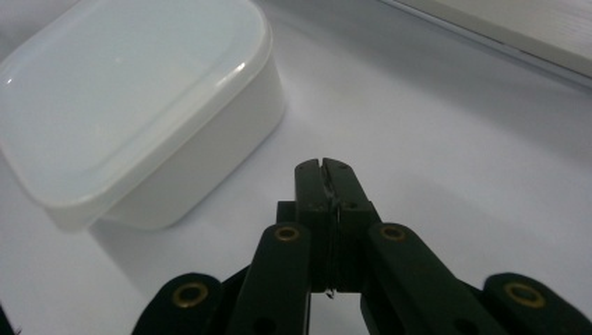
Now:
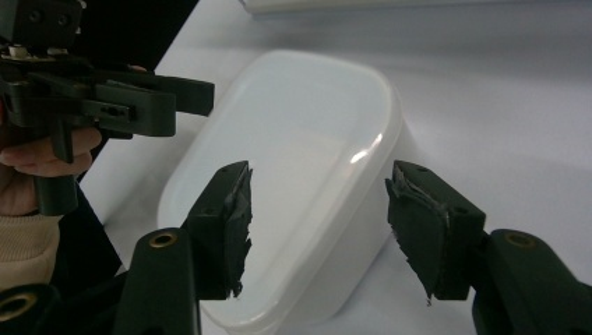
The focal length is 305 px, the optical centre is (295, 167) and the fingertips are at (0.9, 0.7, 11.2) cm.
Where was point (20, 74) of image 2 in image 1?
out of view
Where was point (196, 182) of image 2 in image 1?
[36, 72]
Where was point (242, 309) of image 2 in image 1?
[64, 189]
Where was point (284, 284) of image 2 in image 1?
[115, 174]
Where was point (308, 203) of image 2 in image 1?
[159, 111]
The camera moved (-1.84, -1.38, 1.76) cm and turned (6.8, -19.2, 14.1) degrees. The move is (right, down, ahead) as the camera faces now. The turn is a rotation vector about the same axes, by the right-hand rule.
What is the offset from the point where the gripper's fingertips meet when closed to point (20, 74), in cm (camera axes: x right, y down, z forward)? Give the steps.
Match in image 1: out of view, so can't triangulate
Estimated depth ≈ 16.8 cm
Right of the camera ≈ -15.3 cm
Down from the camera ≈ -5.2 cm
From the fingertips = (right, down, depth) - fingertips = (-15.3, -5.2, 16.8) - (0.9, 0.7, 11.2) = (-16.2, -5.9, 5.6) cm
Would closing now pinch that exact spot? no
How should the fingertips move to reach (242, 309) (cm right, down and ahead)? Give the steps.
Match in image 1: (64, 189)
Lens distortion: small
Corrected for the turn = (64, 189) rotated by (-6.8, 19.2, -14.1) degrees = (206, 256)
Disparity in y = 256 - 309 = -53 px
Pixels from centre = 256 - 167 = 89 px
Depth = (focal length · move down - pixels from centre · move ahead) / disparity = (305 · (-1.38) - 89 · 1.76) / (-53) = (-420.9 - 156.64) / (-53) = -577.54 / (-53) = 10.9 cm
Right of the camera = (x - centre x) · depth / focal length = (242 - 295) · 10.9 / 305 = -1.9 cm
Down from the camera = (y - centre y) · depth / focal length = (309 - 167) · 10.9 / 305 = 5.1 cm
From the fingertips = (right, down, depth) - fingertips = (-1.9, 5.1, 10.9) - (0.9, 0.7, 11.2) = (-2.8, 4.4, -0.3) cm
Would closing now pinch that exact spot? no
